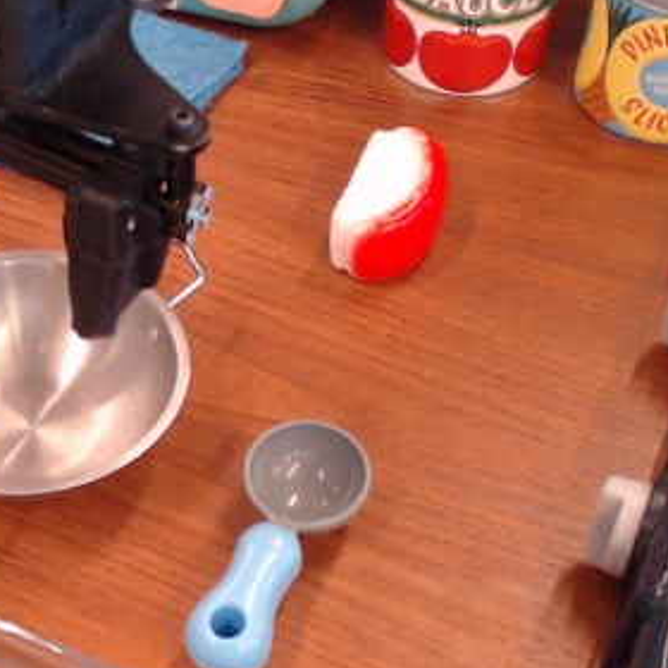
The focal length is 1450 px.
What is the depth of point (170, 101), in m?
0.30
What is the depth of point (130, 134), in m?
0.29
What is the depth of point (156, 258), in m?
0.34
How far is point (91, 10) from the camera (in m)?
0.31
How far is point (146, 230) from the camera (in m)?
0.32
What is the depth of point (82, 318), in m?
0.34
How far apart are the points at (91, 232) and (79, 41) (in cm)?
4.1
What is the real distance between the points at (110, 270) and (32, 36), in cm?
5.4
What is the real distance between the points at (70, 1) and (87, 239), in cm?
5.0
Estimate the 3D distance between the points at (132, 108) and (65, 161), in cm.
2.5
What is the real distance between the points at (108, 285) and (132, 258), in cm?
0.9
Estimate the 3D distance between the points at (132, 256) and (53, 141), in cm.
3.1
